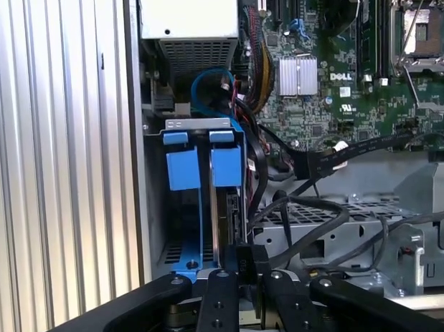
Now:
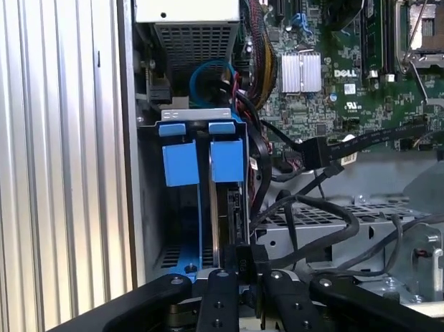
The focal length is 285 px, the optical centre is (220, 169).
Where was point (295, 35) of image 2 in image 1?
[293, 39]
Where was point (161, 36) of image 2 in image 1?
[165, 50]
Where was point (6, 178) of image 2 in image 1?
[14, 177]
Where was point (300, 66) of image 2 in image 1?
[297, 70]
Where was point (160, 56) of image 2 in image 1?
[164, 67]
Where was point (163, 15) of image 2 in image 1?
[167, 32]
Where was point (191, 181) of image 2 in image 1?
[192, 185]
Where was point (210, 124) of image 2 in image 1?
[211, 133]
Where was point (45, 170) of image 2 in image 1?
[52, 169]
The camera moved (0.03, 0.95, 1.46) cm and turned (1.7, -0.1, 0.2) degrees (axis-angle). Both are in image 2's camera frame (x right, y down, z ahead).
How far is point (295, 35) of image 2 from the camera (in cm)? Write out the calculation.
Match in image 1: (293, 39)
Lens distortion: small
With the camera's turn undone = (293, 39) rotated by (-1.7, 0.1, -0.2) degrees = (292, 49)
Shift in y = 49 - 35 = 14 px
Pixels from centre = 49 - 169 = -120 px
Depth = (focal length * move down - pixels from centre * move ahead) / shift = (285 * 0.95 - (-120) * 1.46) / 14 = (270.75 - (-175.2)) / 14 = 445.95 / 14 = 31.9 cm
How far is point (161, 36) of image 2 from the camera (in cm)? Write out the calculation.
Match in image 1: (165, 50)
Lens distortion: small
With the camera's turn undone = (165, 50) rotated by (-1.7, 0.1, -0.2) degrees = (166, 60)
Shift in y = 60 - 36 = 24 px
Pixels from centre = 60 - 169 = -109 px
Depth = (focal length * move down - pixels from centre * move ahead) / shift = (285 * 0.95 - (-109) * 1.46) / 24 = (270.75 - (-159.14)) / 24 = 429.89 / 24 = 17.9 cm
